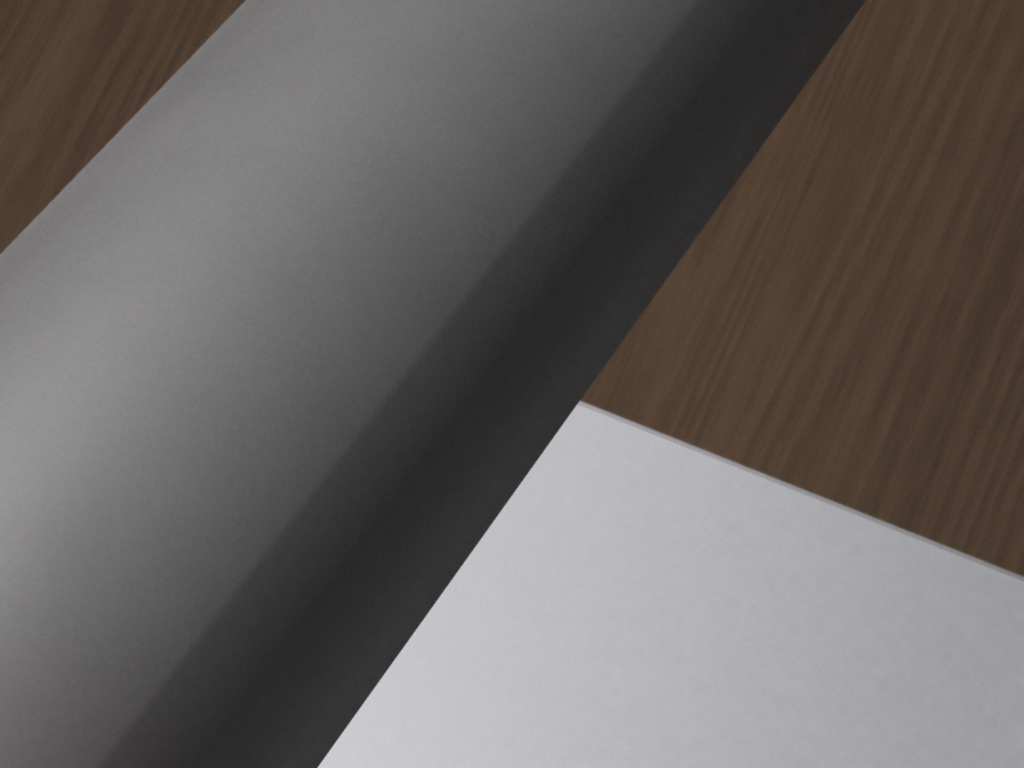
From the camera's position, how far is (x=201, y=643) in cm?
32.9

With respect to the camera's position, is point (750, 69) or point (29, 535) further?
point (750, 69)

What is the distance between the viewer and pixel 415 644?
0.845 metres

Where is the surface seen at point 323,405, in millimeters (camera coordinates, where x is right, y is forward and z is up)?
(-23, 350, -3)

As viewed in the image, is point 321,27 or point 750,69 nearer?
point 321,27

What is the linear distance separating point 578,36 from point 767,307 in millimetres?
1475

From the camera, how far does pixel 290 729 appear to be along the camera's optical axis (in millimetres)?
343

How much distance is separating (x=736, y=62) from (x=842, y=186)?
1486mm

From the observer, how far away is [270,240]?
0.360 meters

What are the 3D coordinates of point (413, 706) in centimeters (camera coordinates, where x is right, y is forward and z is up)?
(-2.8, 83.9, -9.3)

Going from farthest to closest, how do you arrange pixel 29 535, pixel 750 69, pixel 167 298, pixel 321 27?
pixel 750 69
pixel 321 27
pixel 167 298
pixel 29 535

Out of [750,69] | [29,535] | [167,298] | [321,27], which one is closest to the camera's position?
[29,535]

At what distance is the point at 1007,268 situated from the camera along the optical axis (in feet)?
6.151

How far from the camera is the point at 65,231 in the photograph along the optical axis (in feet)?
1.194

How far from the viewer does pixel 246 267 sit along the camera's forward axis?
356mm

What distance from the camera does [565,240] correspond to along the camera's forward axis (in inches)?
15.22

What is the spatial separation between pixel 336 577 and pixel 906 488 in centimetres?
150.1

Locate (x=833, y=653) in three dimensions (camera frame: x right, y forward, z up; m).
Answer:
(0.093, 0.844, -0.078)

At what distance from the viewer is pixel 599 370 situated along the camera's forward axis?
15.88 inches

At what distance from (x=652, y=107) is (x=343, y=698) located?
0.326 ft

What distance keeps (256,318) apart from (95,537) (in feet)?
0.127

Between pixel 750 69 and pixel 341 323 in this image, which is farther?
pixel 750 69

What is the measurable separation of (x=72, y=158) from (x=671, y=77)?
1.526 metres
